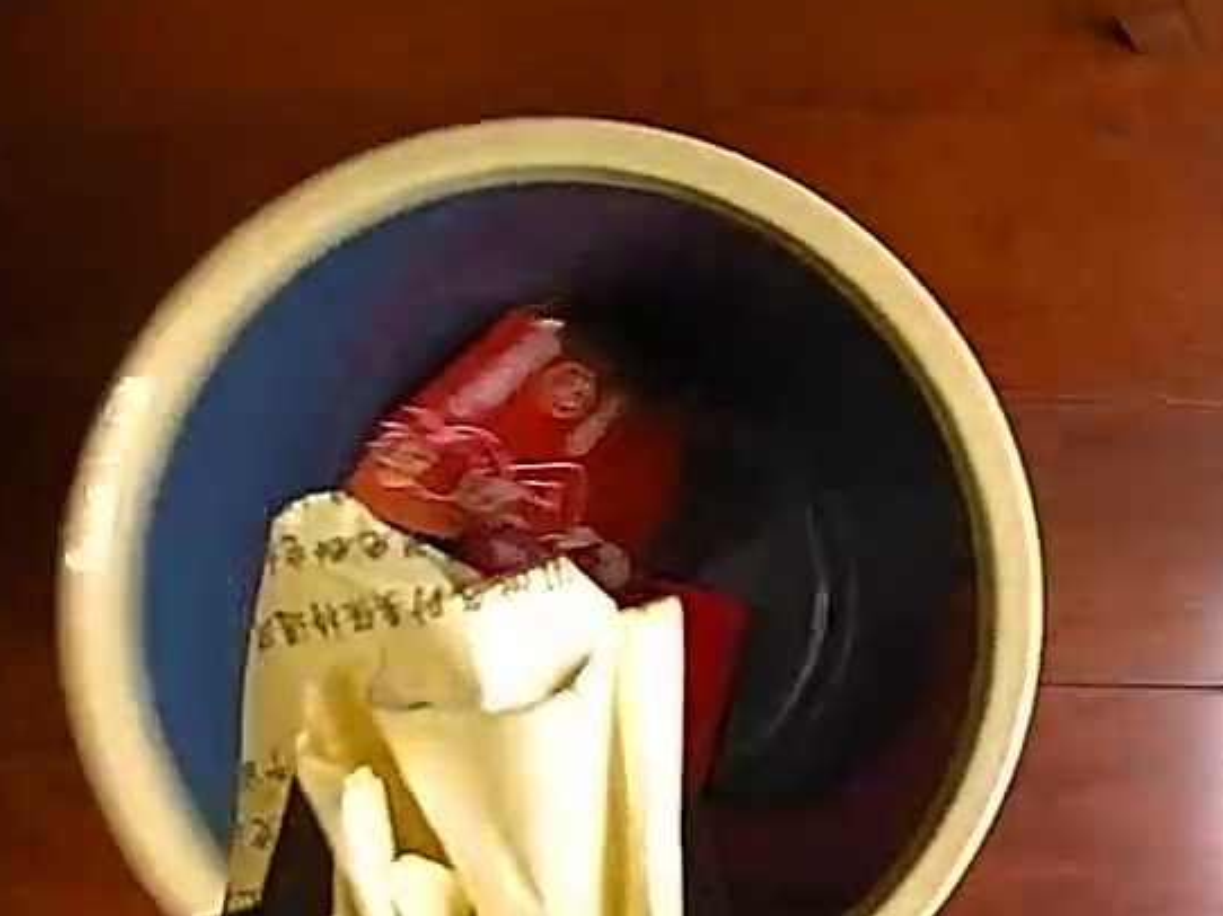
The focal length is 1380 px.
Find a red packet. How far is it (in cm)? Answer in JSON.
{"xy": [524, 450], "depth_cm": 48.4}
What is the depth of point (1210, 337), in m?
0.542
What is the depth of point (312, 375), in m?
0.427
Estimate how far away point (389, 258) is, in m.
0.391
